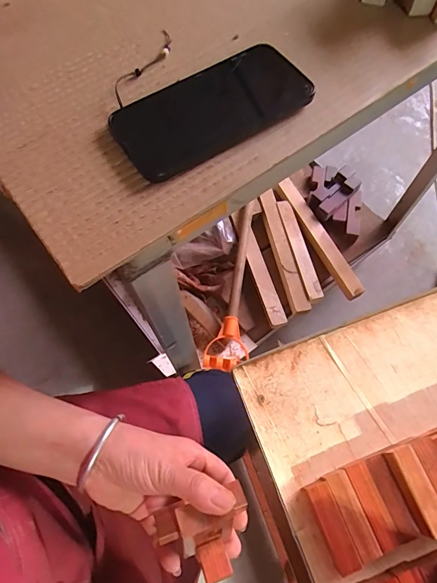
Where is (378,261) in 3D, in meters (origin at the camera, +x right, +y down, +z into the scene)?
(0.472, -0.088, 1.132)

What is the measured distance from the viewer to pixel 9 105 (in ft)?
1.065

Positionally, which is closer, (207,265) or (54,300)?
(207,265)

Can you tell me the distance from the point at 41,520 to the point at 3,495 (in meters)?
0.044

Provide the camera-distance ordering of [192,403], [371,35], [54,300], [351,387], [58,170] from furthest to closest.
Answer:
1. [54,300]
2. [192,403]
3. [351,387]
4. [371,35]
5. [58,170]

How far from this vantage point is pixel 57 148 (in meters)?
0.311

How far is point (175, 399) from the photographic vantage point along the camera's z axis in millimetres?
537

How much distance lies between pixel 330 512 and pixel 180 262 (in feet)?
2.209

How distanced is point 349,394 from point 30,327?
942 mm

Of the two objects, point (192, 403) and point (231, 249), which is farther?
point (231, 249)

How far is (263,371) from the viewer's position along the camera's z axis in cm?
45.5

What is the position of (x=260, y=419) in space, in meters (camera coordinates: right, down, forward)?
(0.048, 0.146, 0.435)

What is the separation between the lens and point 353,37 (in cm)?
36.7

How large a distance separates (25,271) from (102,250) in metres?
1.007

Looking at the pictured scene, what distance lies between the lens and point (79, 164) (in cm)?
30.5

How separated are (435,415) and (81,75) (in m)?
0.508

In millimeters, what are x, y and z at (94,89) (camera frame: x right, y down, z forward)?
(-108, -176, 334)

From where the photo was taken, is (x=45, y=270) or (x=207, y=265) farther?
(x=45, y=270)

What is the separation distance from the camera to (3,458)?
1.075 ft

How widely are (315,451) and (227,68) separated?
39.4 centimetres

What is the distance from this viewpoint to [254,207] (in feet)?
3.245

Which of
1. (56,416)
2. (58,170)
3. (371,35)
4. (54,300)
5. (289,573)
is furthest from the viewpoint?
(54,300)

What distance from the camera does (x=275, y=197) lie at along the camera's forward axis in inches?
39.77
